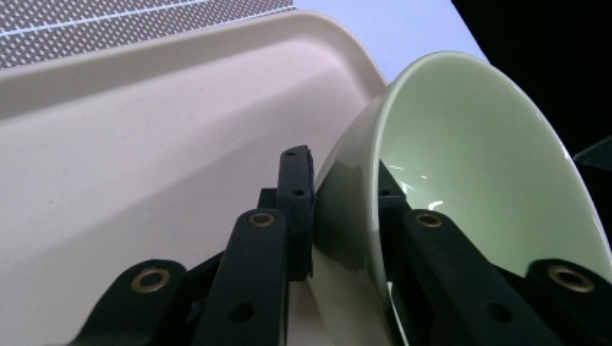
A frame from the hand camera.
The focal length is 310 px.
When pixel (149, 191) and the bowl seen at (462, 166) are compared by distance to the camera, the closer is pixel (149, 191).
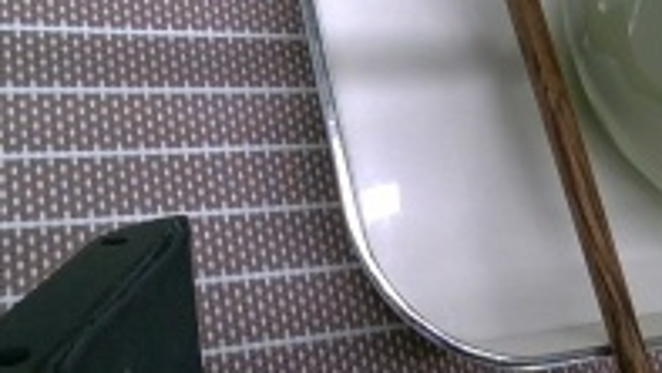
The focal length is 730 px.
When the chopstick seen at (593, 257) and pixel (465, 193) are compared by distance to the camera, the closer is the chopstick seen at (593, 257).
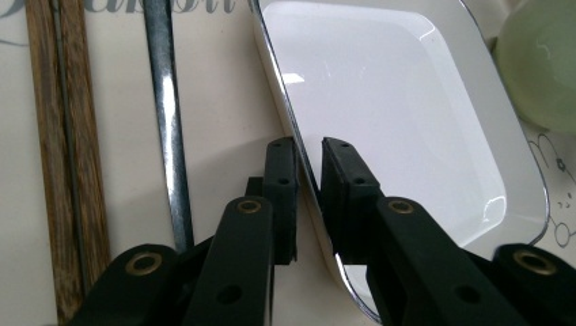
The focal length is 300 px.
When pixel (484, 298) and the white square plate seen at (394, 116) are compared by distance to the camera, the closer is pixel (484, 298).
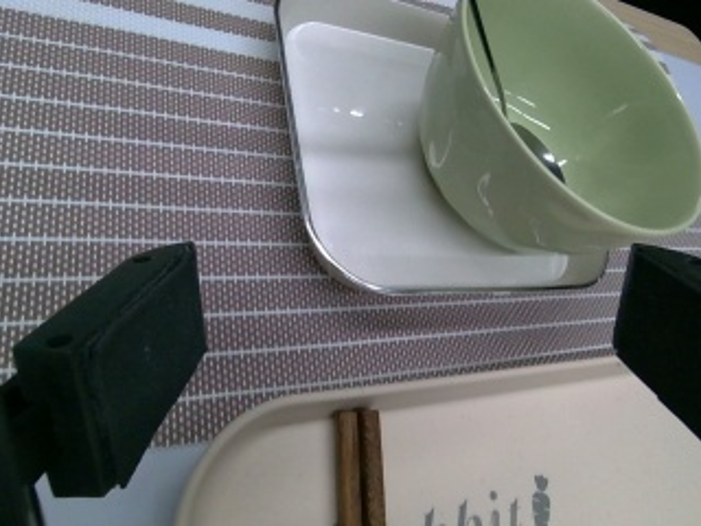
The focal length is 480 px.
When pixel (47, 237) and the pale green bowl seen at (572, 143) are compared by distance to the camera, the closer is pixel (47, 237).
